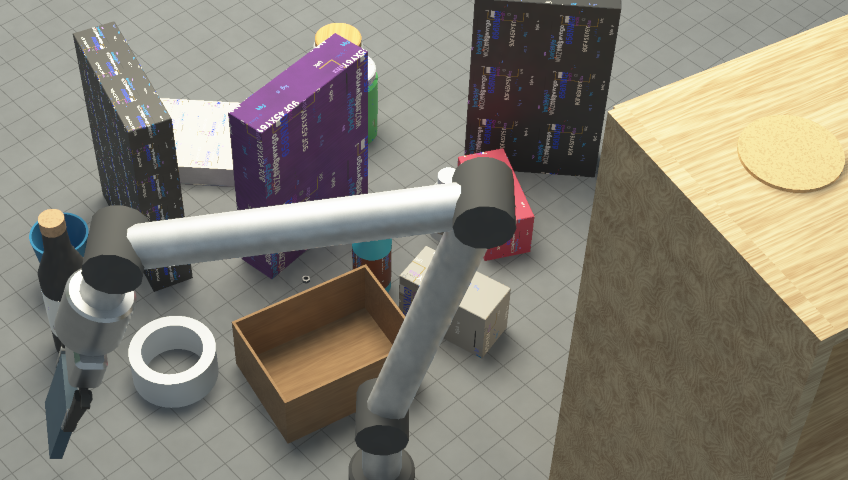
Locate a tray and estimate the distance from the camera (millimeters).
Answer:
(58,410), 1675 millimeters

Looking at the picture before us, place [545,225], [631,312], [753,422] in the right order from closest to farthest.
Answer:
[753,422] < [631,312] < [545,225]

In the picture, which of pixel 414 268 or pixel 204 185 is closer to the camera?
pixel 414 268

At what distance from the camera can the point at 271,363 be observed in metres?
1.92

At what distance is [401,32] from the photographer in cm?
235.7

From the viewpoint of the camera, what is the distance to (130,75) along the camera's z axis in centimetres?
184.5

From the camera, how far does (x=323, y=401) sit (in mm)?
1823

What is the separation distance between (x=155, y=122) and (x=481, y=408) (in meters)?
0.53

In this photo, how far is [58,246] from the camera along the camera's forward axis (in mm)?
1783

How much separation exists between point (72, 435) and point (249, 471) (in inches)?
8.75

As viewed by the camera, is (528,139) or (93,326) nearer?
(93,326)

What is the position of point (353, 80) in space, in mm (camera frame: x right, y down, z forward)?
(-89, -201, 1926)

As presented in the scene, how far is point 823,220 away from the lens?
4.177 ft

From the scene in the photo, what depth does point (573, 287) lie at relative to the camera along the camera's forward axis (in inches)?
79.59

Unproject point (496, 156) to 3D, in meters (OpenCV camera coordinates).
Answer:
(0.099, -0.114, 2.080)

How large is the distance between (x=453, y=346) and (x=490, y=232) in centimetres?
54.0

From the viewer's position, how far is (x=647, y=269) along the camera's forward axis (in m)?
1.39

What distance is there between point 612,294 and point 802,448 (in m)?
0.24
